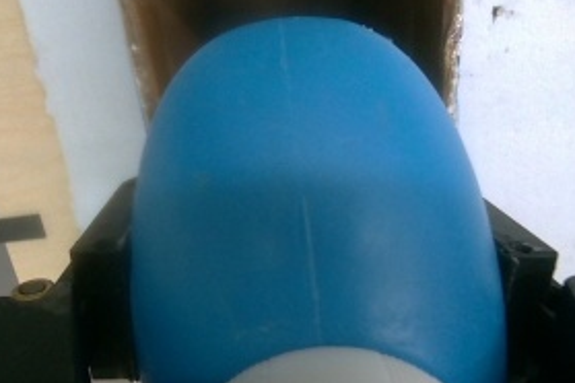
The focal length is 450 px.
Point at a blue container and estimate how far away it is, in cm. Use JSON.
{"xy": [312, 244], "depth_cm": 6.6}
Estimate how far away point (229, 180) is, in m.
0.07
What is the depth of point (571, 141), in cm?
29.6
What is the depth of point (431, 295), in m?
0.07
